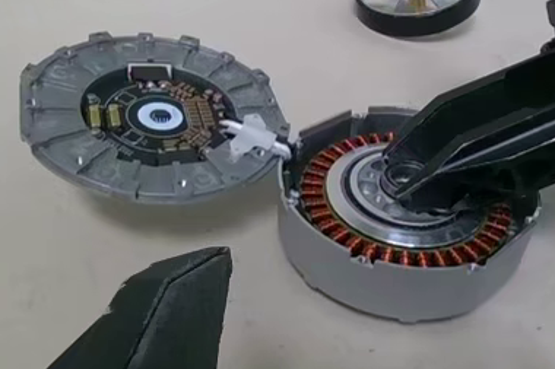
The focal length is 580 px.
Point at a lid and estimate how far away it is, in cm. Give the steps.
Location: (145, 118)
Edges: (21, 114), (287, 122)
Apparent span = √((287 - 21)² + (122 - 114)²) = 266 px
Actual span ≈ 7.9 cm
Distance from the camera = focal length · actual span / apparent span = 580 · 7.9 / 266 = 17.2 cm
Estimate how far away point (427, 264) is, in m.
0.169
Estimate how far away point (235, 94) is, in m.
0.201
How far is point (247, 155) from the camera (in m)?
0.181
